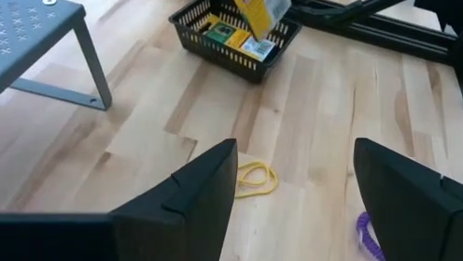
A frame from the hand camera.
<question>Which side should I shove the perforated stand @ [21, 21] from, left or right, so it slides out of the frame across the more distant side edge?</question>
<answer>Left.</answer>
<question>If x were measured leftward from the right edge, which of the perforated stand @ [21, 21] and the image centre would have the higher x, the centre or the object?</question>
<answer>The object.</answer>
